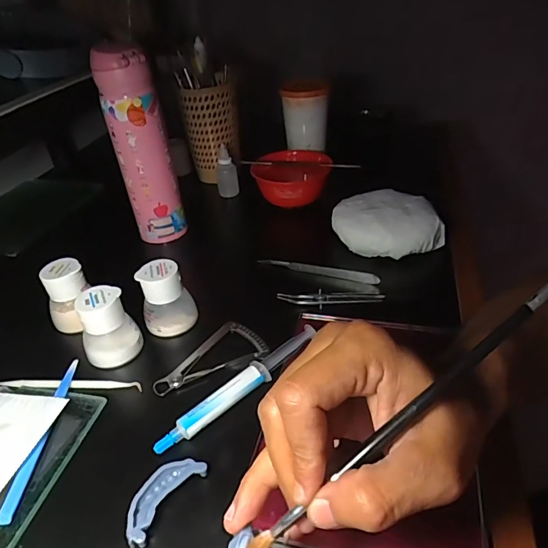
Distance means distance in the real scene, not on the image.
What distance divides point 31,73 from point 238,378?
482 millimetres

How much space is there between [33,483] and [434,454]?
10.95 inches

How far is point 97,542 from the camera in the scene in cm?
27.8

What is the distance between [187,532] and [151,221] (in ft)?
1.21

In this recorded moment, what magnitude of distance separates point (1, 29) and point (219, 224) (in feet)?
1.31

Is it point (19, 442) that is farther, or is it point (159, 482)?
point (19, 442)

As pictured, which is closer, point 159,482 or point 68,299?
point 159,482

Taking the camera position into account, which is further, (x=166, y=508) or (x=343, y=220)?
(x=343, y=220)

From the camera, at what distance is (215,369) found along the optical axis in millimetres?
382

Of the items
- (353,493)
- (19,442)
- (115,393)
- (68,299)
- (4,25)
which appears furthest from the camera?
(4,25)

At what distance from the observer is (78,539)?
0.916 ft

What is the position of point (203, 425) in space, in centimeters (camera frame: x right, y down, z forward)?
(-5.3, 11.3, 32.7)

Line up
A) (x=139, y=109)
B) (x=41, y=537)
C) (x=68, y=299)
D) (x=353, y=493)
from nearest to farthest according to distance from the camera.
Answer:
(x=353, y=493), (x=41, y=537), (x=68, y=299), (x=139, y=109)

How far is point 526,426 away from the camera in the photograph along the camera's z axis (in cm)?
39.9

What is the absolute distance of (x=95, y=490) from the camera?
0.30 metres

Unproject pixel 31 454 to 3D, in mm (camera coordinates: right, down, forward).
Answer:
(-176, 131, 320)

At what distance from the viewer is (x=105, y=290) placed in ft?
1.27

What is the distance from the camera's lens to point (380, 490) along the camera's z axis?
17.2cm

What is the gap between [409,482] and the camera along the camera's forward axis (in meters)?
0.17

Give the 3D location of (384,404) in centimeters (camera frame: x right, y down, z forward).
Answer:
(5.0, 5.9, 19.7)

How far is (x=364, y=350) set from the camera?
7.72 inches

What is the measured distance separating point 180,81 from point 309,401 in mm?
606

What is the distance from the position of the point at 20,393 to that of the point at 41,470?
0.281 ft
